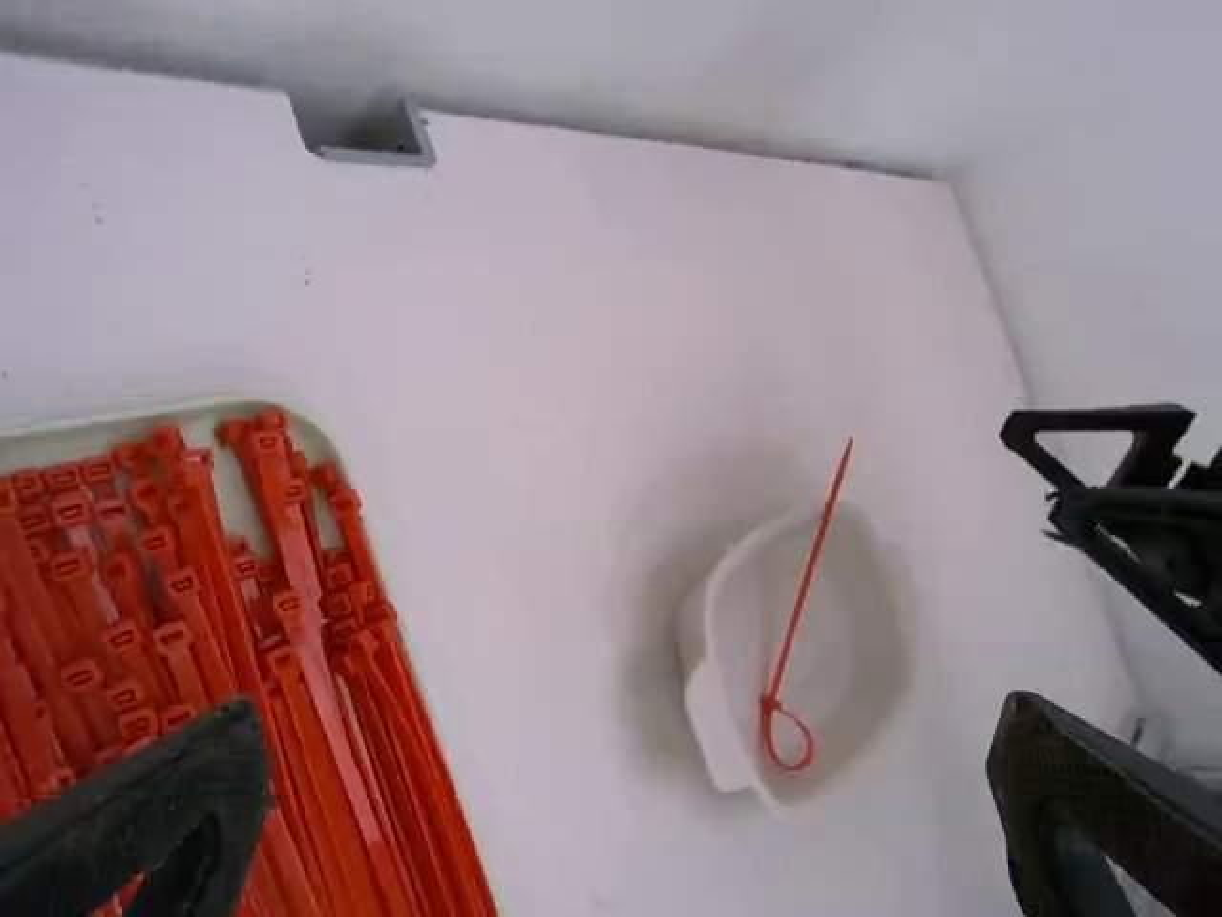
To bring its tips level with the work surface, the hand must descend eight inches.
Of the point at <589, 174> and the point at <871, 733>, the point at <589, 174> is lower.
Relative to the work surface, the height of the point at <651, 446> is zero inches.
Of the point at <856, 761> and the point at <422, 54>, the point at <856, 761> is higher.
